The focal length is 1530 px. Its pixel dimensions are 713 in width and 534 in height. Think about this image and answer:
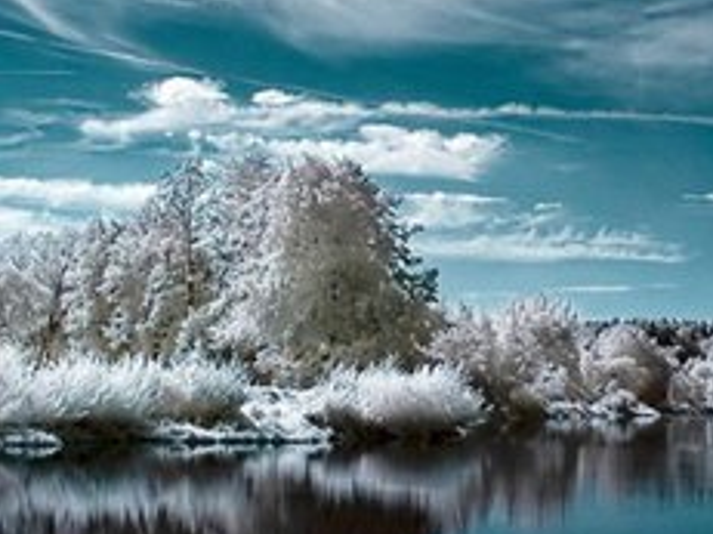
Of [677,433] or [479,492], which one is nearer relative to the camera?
[479,492]

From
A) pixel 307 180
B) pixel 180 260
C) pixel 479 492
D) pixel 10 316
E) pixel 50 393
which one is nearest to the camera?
pixel 479 492

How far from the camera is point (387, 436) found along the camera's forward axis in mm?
43013

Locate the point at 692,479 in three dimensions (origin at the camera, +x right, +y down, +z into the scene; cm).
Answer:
(720, 456, 3224)

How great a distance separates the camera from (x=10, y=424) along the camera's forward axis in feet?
113

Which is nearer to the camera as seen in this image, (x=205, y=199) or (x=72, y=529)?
(x=72, y=529)

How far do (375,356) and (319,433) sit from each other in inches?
383

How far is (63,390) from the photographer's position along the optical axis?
116ft

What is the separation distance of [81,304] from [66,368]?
27.1 meters

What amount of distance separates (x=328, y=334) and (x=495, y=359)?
16.4 meters

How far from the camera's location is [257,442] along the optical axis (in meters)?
37.4

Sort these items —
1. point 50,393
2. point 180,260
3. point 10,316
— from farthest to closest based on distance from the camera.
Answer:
point 10,316 → point 180,260 → point 50,393

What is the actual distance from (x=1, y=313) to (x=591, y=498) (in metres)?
52.3

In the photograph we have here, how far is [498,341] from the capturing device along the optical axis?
219 ft

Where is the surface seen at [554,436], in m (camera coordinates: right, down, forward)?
(6.84, 5.87, 52.35)

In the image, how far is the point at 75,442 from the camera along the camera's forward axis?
3507cm

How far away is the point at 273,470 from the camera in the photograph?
2939 cm

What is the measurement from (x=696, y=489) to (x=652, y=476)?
11.2 feet

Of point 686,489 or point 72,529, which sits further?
point 686,489

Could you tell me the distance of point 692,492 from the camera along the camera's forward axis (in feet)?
94.4

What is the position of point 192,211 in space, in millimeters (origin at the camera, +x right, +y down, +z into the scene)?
(-6121, -2078, 57994)

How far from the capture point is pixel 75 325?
63.0m

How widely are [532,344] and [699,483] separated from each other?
142ft
